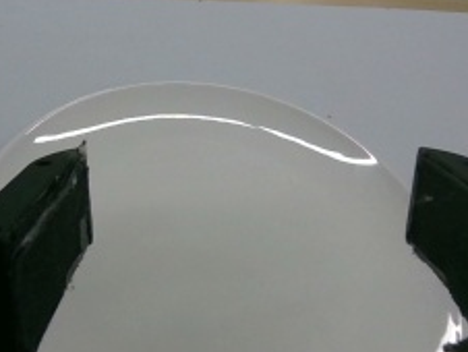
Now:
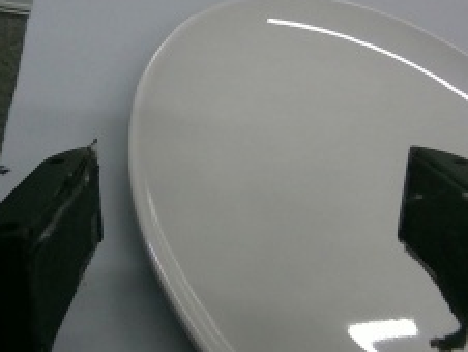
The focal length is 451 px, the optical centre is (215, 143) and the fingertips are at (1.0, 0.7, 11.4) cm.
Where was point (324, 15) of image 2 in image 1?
[177, 99]
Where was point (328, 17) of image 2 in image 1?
[181, 98]
